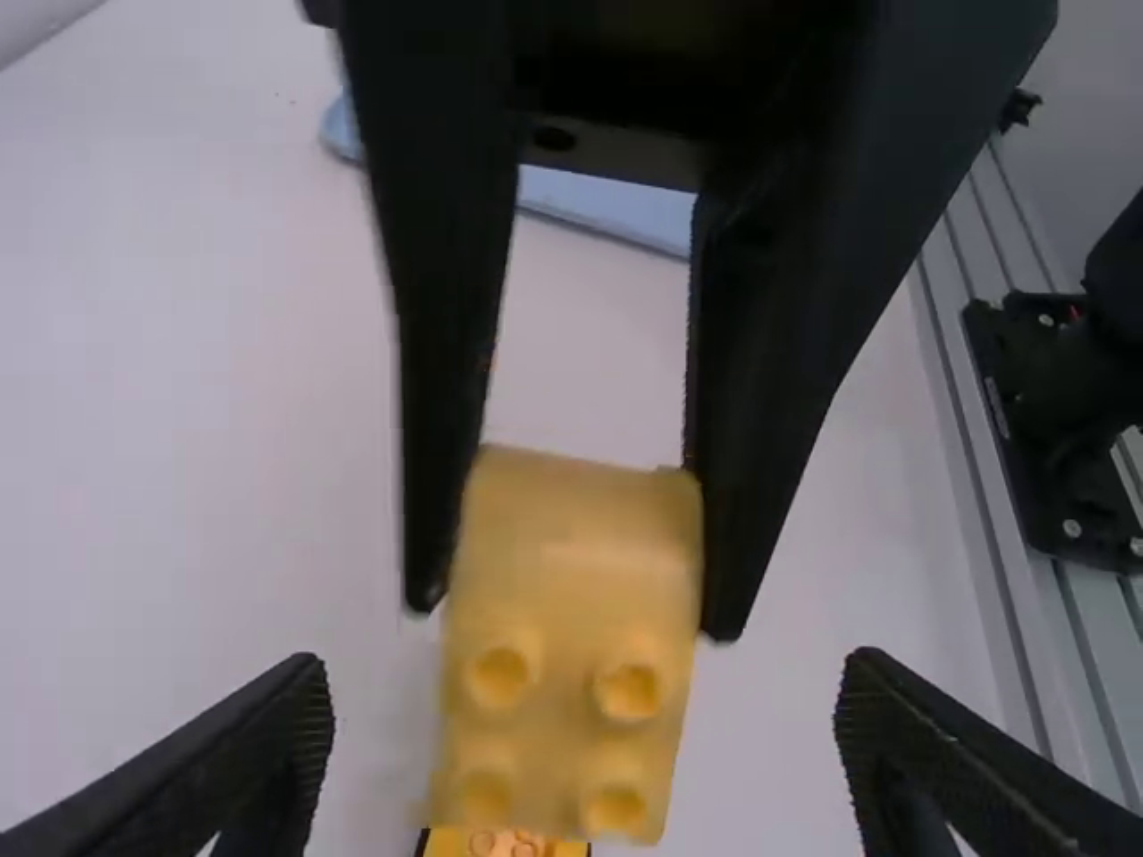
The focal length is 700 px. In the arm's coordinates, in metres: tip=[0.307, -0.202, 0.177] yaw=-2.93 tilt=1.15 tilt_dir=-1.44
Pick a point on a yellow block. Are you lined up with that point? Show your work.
Yellow block: at (574, 584)
Spot straight below the gripper: (590, 688)
Offset right in the image: about -0.005 m
Offset up in the image: about 0.007 m
Image right, in the arm's axes = (cos(yaw), sin(yaw)) = (cos(-2.93), sin(-2.93)) = (-0.978, -0.210)
Image up, in the arm's axes = (-sin(yaw), cos(yaw)) = (0.210, -0.978)
Move = offset right * image right + offset up * image up = -0.005 * (-0.978, -0.210) + 0.007 * (0.210, -0.978) = (0.006, -0.006) m
Target = tip + move = (0.307, -0.202) + (0.006, -0.006) = (0.313, -0.208) m
Length of the move = sqrt(0.006^2 + (-0.006)^2) = 0.008 m
Lined up (within 0.02 m)? 0.008 < 0.02, so yes
